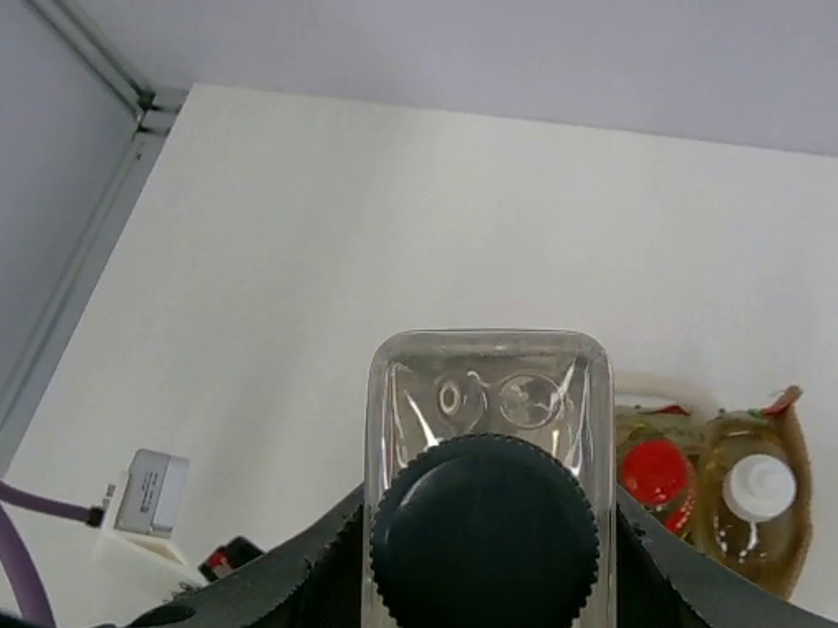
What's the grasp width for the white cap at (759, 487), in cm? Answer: 3.3 centimetres
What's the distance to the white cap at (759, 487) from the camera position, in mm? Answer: Roughly 308 millimetres.
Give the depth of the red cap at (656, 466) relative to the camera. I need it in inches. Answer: Roughly 11.9 inches.
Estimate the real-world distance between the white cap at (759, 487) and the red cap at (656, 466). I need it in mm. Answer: Around 52 millimetres.
